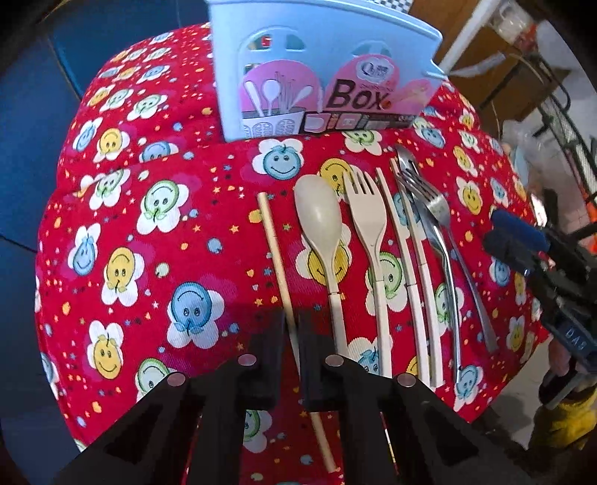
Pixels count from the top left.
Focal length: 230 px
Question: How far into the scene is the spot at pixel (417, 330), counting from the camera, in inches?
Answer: 5.0 inches

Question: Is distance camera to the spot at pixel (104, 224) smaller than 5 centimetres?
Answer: no

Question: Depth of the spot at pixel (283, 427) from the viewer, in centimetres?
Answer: 10.9 centimetres

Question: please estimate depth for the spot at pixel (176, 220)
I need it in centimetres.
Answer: 13.1 centimetres

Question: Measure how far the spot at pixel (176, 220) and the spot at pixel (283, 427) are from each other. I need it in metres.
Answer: 0.143 metres

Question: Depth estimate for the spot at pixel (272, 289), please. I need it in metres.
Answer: 0.129 metres

